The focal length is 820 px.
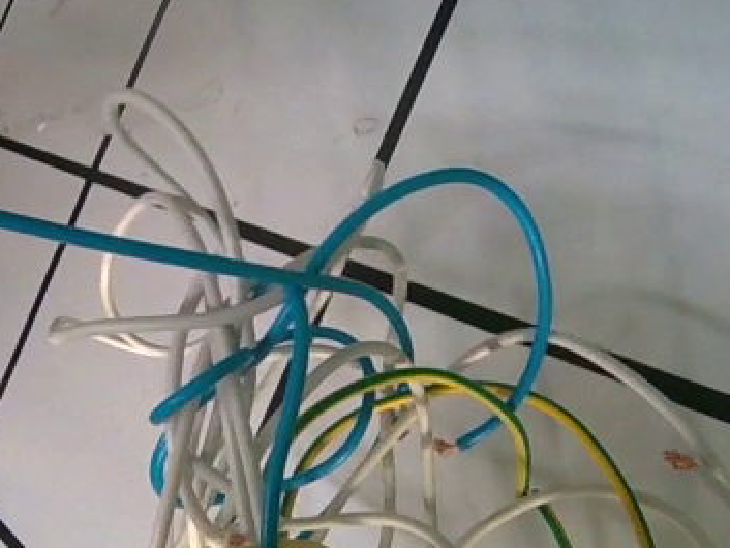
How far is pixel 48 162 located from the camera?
0.25m

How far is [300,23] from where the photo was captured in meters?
0.20

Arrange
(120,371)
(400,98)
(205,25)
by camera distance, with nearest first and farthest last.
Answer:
(400,98) → (120,371) → (205,25)

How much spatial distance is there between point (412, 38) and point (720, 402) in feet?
0.32

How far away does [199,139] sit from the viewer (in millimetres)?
209

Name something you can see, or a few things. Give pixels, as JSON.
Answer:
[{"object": "tangled cables", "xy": [300, 284]}]

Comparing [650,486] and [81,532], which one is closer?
[650,486]

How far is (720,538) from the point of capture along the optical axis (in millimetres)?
120

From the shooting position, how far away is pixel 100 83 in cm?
24.4

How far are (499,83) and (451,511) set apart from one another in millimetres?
80

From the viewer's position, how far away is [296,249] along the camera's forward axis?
7.06 inches

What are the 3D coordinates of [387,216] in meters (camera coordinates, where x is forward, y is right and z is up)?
(0.168, 0.004, 0.012)

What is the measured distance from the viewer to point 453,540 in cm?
14.0

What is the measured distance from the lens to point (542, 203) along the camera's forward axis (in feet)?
0.49

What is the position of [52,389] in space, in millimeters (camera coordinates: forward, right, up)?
(215, -86, -32)

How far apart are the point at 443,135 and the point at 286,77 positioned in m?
0.05

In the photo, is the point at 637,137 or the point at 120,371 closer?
the point at 637,137
